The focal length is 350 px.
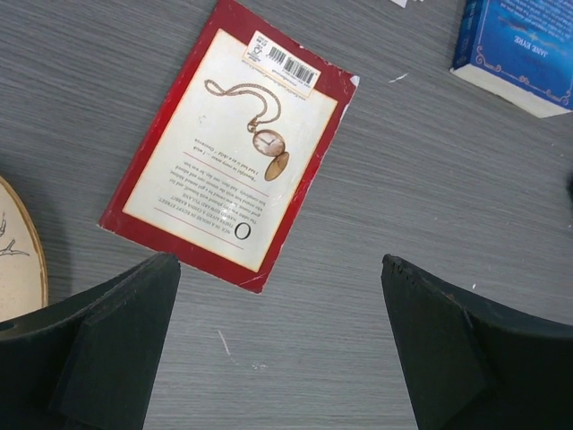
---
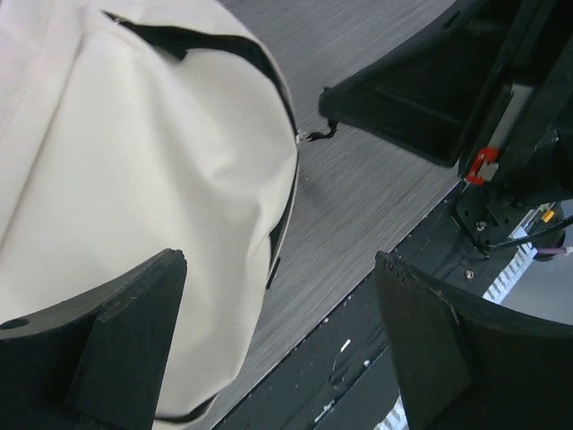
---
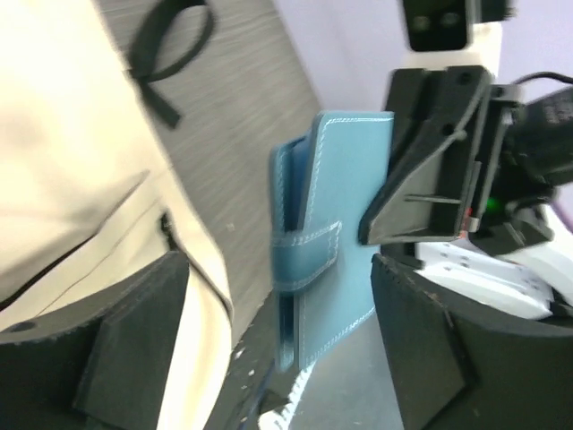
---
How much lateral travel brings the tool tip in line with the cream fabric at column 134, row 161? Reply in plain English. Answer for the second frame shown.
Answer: Maybe 8.8 cm left.
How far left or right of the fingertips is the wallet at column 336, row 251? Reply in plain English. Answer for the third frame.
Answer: Just about 2.4 cm right.
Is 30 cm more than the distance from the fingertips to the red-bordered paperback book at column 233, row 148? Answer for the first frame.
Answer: yes
